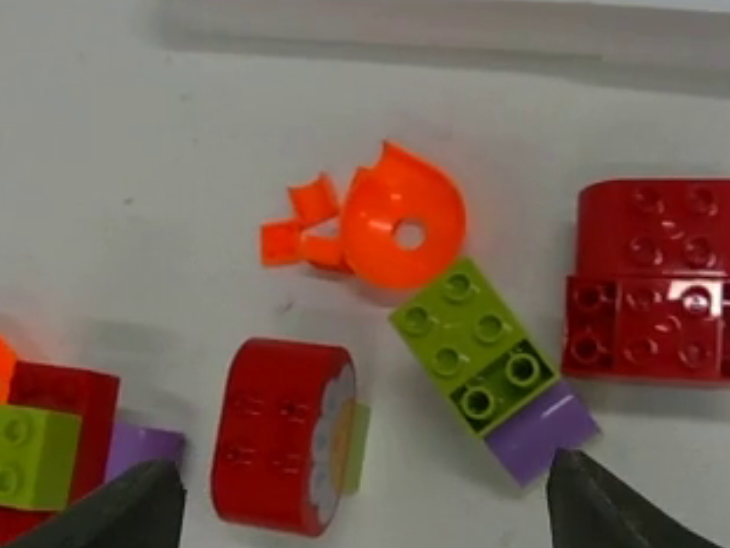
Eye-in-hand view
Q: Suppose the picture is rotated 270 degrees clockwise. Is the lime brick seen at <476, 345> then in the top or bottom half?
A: Top.
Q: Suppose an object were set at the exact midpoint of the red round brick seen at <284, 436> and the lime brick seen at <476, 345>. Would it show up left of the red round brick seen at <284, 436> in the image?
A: No.
